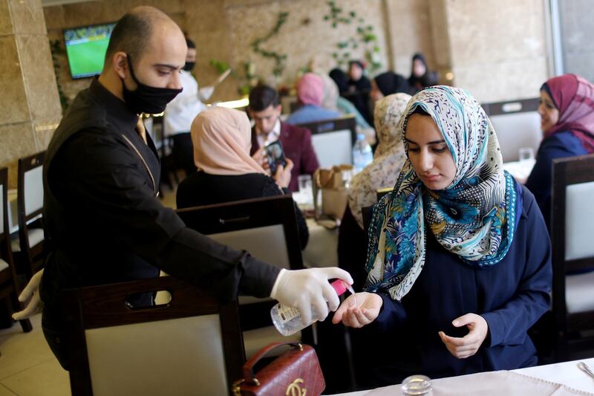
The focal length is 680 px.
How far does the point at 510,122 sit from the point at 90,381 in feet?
11.6

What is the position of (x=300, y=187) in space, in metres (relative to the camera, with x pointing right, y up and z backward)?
(0.02, 0.06, -3.80)

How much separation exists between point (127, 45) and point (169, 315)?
0.64m

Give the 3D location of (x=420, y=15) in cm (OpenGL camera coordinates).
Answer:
(186, 275, -1030)

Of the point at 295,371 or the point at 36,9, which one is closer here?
the point at 295,371

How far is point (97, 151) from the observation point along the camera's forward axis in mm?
1476

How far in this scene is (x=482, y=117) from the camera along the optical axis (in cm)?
182

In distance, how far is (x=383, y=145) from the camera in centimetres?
279

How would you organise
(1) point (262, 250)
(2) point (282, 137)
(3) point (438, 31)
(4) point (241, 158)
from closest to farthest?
(1) point (262, 250)
(4) point (241, 158)
(2) point (282, 137)
(3) point (438, 31)

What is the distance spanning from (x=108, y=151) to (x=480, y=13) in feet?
22.1

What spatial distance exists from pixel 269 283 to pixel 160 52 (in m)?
0.62

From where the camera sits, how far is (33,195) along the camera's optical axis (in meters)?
4.29

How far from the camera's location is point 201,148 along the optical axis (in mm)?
2873

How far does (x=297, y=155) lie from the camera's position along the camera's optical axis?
4215 millimetres

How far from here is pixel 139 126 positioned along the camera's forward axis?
187 cm

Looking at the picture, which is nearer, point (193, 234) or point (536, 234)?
point (193, 234)

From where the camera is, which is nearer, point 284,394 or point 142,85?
point 284,394

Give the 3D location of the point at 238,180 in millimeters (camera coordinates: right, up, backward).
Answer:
(-241, 71, -2824)

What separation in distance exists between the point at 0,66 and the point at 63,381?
2701 millimetres

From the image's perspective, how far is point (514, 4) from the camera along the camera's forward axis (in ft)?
24.1

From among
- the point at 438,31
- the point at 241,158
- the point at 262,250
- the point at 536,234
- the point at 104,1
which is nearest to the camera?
the point at 536,234

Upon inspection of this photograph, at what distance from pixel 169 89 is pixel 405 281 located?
0.79 meters

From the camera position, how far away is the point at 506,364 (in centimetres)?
181
